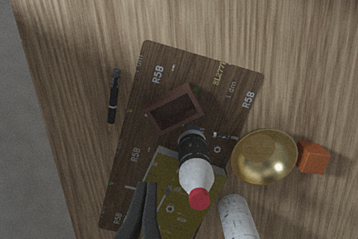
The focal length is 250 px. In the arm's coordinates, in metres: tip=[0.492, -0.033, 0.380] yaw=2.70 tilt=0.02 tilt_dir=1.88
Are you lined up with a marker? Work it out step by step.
Marker: pixel (113, 98)
Going straight down, the gripper lands at: (165, 60)
Error right in the picture ~ -0.095 m
Error up in the picture ~ -0.071 m
Picture right, in the arm's axes = (cos(yaw), sin(yaw)) = (cos(2.70), sin(2.70)) = (-0.904, 0.427)
Picture up, in the arm's axes = (-sin(yaw), cos(yaw)) = (-0.427, -0.904)
Move = error right * picture right + error up * picture up = -0.095 * (-0.904, 0.427) + (-0.071) * (-0.427, -0.904) = (0.116, 0.024) m
Target = tip + move = (0.492, -0.033) + (0.116, 0.024) = (0.608, -0.009) m
Distance to move = sqrt(0.116**2 + 0.024**2) = 0.118 m
Lined up (within 0.02 m)? 0.118 >= 0.02, so no
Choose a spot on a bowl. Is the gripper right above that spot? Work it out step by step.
Bowl: pixel (263, 156)
Going straight down, the gripper lands at: (165, 60)
Error right in the picture ~ 0.212 m
Error up in the picture ~ -0.198 m
Picture right, in the arm's axes = (cos(yaw), sin(yaw)) = (cos(2.70), sin(2.70)) = (-0.904, 0.427)
Picture up, in the arm's axes = (-sin(yaw), cos(yaw)) = (-0.427, -0.904)
Move = error right * picture right + error up * picture up = 0.212 * (-0.904, 0.427) + (-0.198) * (-0.427, -0.904) = (-0.107, 0.270) m
Target = tip + move = (0.492, -0.033) + (-0.107, 0.270) = (0.385, 0.237) m
Distance to move = sqrt((-0.107)**2 + 0.270**2) = 0.290 m
Lined up (within 0.02 m)? 0.290 >= 0.02, so no
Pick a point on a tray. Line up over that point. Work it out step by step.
Tray: pixel (174, 109)
Going straight down, the gripper lands at: (165, 60)
Error right in the picture ~ 0.018 m
Error up in the picture ~ -0.095 m
Picture right, in the arm's axes = (cos(yaw), sin(yaw)) = (cos(2.70), sin(2.70)) = (-0.904, 0.427)
Picture up, in the arm's axes = (-sin(yaw), cos(yaw)) = (-0.427, -0.904)
Move = error right * picture right + error up * picture up = 0.018 * (-0.904, 0.427) + (-0.095) * (-0.427, -0.904) = (0.024, 0.094) m
Target = tip + move = (0.492, -0.033) + (0.024, 0.094) = (0.516, 0.061) m
Distance to move = sqrt(0.024**2 + 0.094**2) = 0.097 m
Lined up already (within 0.02 m)? 0.097 >= 0.02, so no
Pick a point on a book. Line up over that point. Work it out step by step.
Book: pixel (172, 192)
Going straight down, the gripper lands at: (165, 60)
Error right in the picture ~ 0.019 m
Error up in the picture ~ -0.275 m
Picture right, in the arm's axes = (cos(yaw), sin(yaw)) = (cos(2.70), sin(2.70)) = (-0.904, 0.427)
Picture up, in the arm's axes = (-sin(yaw), cos(yaw)) = (-0.427, -0.904)
Move = error right * picture right + error up * picture up = 0.019 * (-0.904, 0.427) + (-0.275) * (-0.427, -0.904) = (0.100, 0.257) m
Target = tip + move = (0.492, -0.033) + (0.100, 0.257) = (0.592, 0.224) m
Distance to move = sqrt(0.100**2 + 0.257**2) = 0.276 m
Lined up already (within 0.02 m)? 0.276 >= 0.02, so no
